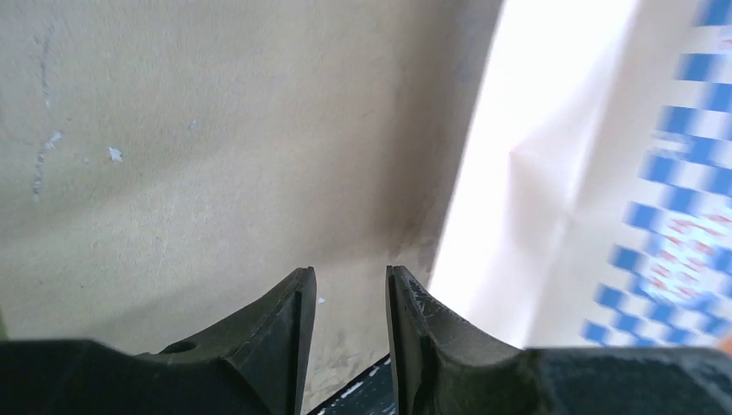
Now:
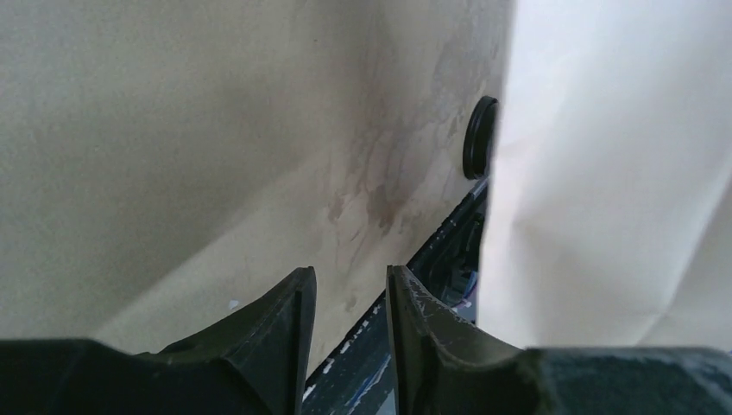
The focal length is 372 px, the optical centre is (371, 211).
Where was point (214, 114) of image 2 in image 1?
[332, 183]
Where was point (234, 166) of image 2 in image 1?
[337, 213]
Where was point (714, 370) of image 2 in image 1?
on the gripper
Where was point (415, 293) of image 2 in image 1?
on the gripper
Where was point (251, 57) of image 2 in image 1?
[356, 153]
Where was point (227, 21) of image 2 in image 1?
[347, 135]
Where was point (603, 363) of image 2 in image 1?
on the gripper
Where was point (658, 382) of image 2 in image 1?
on the gripper
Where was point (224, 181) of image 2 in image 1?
[330, 222]
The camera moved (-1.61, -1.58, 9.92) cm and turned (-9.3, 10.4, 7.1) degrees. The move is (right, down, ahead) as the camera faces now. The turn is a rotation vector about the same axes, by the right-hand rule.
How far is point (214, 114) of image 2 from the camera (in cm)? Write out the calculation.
Match in image 1: (332, 183)
Lens distortion: small
Corrected for the turn = (332, 183) rotated by (9.3, -10.4, -7.1) degrees = (252, 128)
Disparity in x = 252 - 214 = 38 px
Pixels from centre = 252 - 371 = -119 px
Depth = (focal length * move right - pixels from centre * move ahead) / disparity = (372 * (-1.61) - (-119) * 9.92) / 38 = (-598.92 - (-1180.48)) / 38 = 581.56 / 38 = 15.3 cm
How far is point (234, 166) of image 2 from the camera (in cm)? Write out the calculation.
Match in image 1: (337, 213)
Lens distortion: small
Corrected for the turn = (337, 213) rotated by (9.3, -10.4, -7.1) degrees = (263, 160)
Disparity in x = 263 - 234 = 29 px
Pixels from centre = 263 - 371 = -108 px
Depth = (focal length * move right - pixels from centre * move ahead) / disparity = (372 * (-1.61) - (-108) * 9.92) / 29 = (-598.92 - (-1071.36)) / 29 = 472.44 / 29 = 16.3 cm
